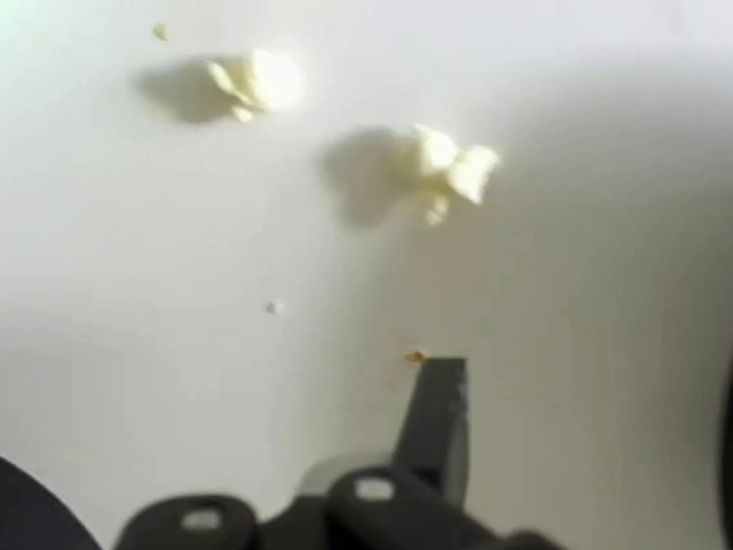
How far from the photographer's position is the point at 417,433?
0.13m

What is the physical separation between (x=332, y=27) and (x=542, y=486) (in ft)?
0.44

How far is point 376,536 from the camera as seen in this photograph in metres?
0.11

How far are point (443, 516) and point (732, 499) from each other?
0.12 m

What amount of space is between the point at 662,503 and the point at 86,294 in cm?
16.8

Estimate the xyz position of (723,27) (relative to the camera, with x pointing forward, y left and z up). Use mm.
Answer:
(233, -89, 63)

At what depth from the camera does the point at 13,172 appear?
10.98 inches

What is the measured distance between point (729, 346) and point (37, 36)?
198 mm

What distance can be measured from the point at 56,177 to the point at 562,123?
0.444 feet

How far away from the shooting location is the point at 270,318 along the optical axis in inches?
10.68

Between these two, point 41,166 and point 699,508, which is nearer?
point 699,508

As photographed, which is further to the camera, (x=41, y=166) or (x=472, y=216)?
(x=41, y=166)

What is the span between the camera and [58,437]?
11.44 inches

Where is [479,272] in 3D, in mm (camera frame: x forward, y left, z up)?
(257, -30, 1)

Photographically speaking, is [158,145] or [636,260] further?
[158,145]

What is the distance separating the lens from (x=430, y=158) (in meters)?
0.24

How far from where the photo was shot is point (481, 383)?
0.860ft

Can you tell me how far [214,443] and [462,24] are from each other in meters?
0.13

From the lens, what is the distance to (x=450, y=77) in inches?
9.82

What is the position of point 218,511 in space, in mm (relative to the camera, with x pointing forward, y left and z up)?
(112, 16, -26)

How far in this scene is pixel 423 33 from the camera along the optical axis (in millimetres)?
249
